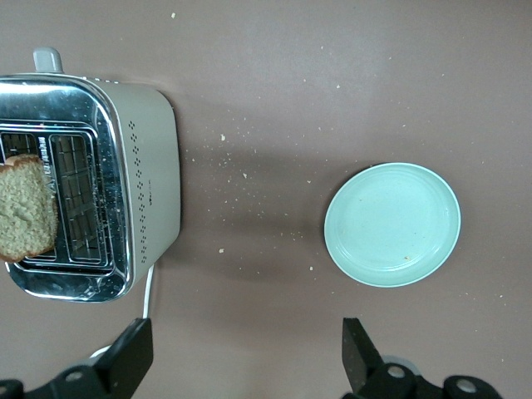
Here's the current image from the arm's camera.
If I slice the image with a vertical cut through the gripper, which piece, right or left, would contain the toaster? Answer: left
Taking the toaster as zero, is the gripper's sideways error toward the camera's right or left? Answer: right
